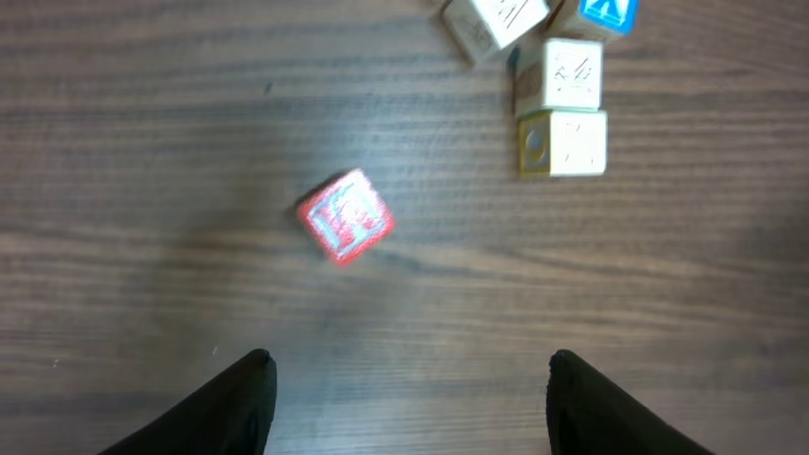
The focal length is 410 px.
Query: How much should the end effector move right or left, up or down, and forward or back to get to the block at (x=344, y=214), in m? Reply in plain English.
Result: Looks like 0.024 meters to the left, 0.004 meters up and 0.081 meters forward.
